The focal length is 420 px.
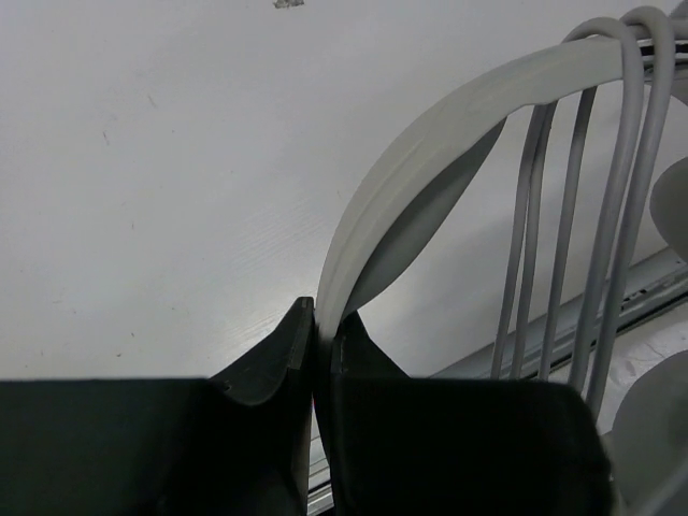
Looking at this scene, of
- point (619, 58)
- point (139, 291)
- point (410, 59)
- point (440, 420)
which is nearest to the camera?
point (440, 420)

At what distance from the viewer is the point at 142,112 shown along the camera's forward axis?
0.439 m

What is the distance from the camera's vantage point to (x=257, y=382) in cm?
7.5

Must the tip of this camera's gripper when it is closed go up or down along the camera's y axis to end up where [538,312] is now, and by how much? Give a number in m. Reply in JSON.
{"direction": "down", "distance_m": 0.026}

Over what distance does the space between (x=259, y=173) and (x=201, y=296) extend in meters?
0.132

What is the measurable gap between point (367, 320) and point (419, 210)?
0.284 metres

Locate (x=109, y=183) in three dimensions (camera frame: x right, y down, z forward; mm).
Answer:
(-246, -82, 438)

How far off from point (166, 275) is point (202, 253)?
1.75 inches

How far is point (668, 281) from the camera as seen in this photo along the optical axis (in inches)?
13.59

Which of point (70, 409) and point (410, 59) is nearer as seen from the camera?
point (70, 409)

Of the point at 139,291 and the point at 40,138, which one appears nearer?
the point at 139,291

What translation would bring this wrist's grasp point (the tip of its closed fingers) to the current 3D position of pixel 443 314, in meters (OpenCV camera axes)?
(0.094, 0.030, 0.223)

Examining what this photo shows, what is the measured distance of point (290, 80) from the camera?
1.358ft

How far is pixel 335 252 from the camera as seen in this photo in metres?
0.112

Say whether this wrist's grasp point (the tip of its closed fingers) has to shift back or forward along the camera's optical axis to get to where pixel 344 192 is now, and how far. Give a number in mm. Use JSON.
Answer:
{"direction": "forward", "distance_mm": 246}

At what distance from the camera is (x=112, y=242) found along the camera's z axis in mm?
433

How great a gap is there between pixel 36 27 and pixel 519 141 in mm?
534

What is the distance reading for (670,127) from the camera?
13.87 inches

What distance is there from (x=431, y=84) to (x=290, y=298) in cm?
23.8

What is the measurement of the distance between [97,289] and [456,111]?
0.440 meters

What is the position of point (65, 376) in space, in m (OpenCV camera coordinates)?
(-0.287, 0.118, 0.430)

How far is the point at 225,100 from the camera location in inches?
16.69

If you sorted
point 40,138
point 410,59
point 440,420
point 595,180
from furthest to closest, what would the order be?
point 40,138
point 410,59
point 595,180
point 440,420

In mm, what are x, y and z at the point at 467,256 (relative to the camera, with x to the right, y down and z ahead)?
(109, -5, 373)

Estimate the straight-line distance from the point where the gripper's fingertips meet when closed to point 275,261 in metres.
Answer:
0.260

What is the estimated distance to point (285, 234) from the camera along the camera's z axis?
403 millimetres

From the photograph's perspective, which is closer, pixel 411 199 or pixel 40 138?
pixel 411 199
